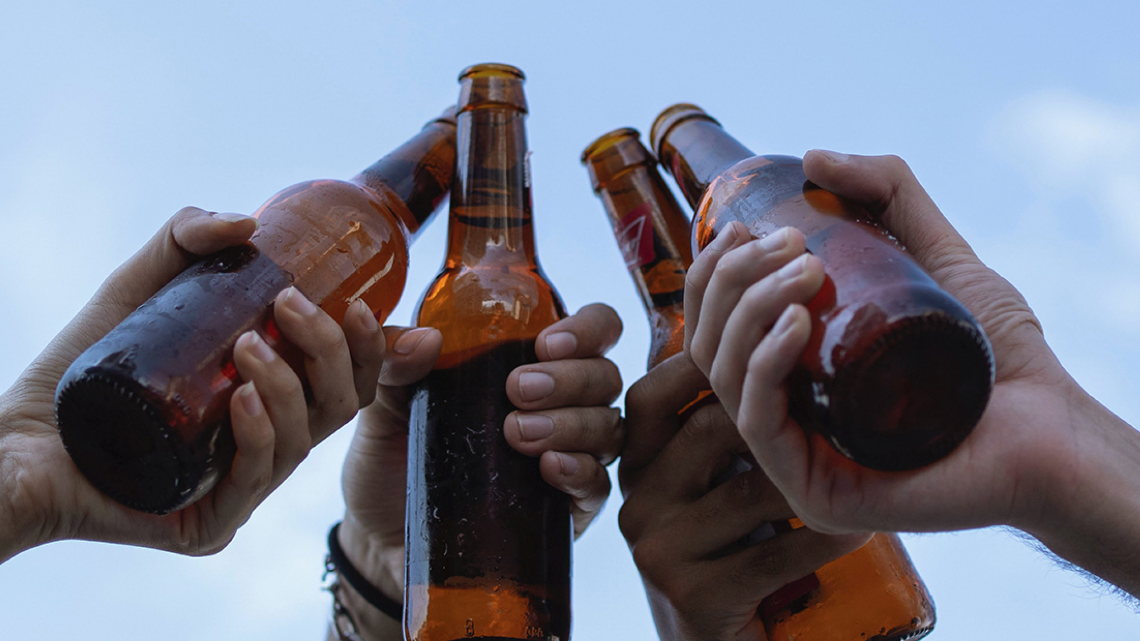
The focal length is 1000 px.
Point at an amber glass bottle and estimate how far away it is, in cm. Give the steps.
Position in the image: (223, 297)
Endpoints: (80, 468), (452, 129)
Size in pixels = sqrt((452 - 80)^2 + (468 - 129)^2) = 503 px
Real size ≈ 18.0 cm
Depth = focal length * real size / size in pixels = 1000 * 18.0 / 503 = 35.8 cm
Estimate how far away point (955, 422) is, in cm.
31.9
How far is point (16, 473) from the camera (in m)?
0.401
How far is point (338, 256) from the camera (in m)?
0.413
